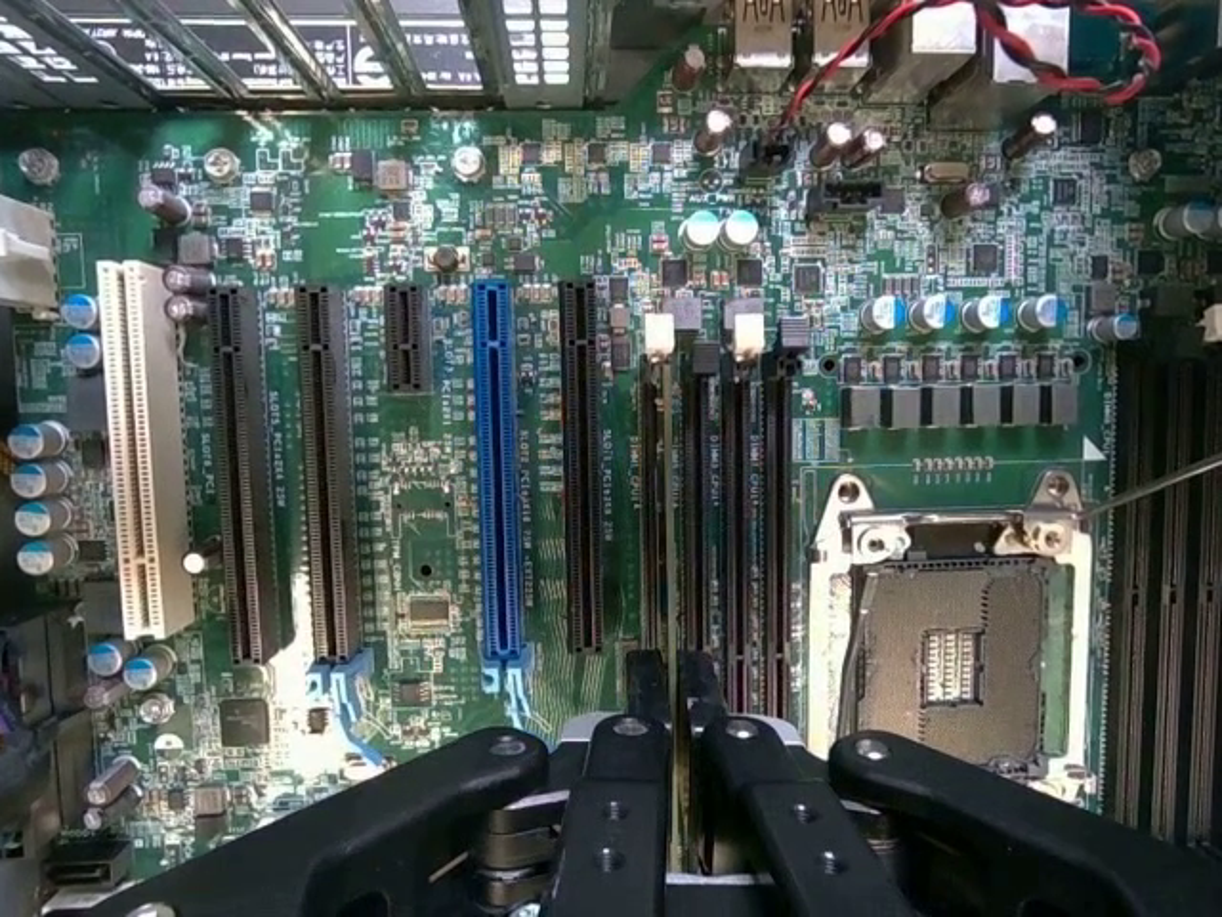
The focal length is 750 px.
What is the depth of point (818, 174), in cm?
18.6
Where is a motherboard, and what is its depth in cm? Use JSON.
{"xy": [430, 556], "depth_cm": 18.9}
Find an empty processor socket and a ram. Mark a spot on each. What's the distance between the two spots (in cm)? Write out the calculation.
Empty processor socket: pixel (949, 650), depth ~ 19.6 cm
Ram: pixel (669, 478), depth ~ 18.6 cm
Offset across the image ~ 8.7 cm
Depth offset = 19.6 - 18.6 = 1.0 cm
Distance = sqrt(offset across the image**2 + depth offset**2) = sqrt(8.7**2 + 1.0**2) = 8.8 cm
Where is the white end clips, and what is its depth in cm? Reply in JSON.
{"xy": [657, 333], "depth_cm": 17.0}
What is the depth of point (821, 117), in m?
0.184
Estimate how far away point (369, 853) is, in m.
0.082
